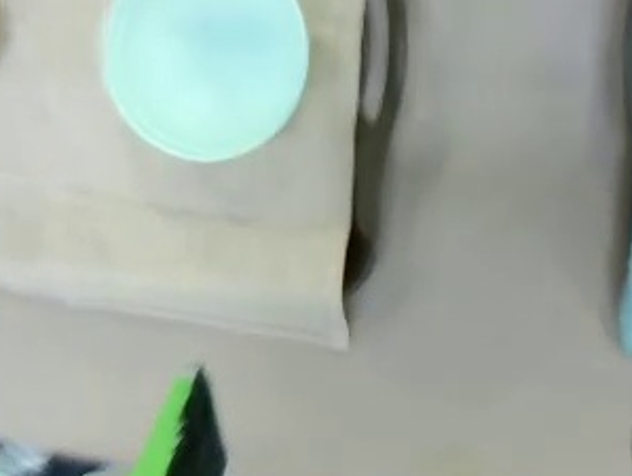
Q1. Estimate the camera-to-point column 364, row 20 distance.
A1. 41.0 cm from the camera.

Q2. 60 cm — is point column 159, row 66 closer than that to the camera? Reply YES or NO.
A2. YES.

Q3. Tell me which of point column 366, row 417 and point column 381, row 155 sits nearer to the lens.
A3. Point column 381, row 155 is closer to the camera.

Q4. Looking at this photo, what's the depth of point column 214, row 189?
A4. I'd estimate 45.7 cm.

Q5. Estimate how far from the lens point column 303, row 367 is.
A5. 48.4 cm or so.

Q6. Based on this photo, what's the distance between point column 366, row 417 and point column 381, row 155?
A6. That's roughly 17.4 cm.

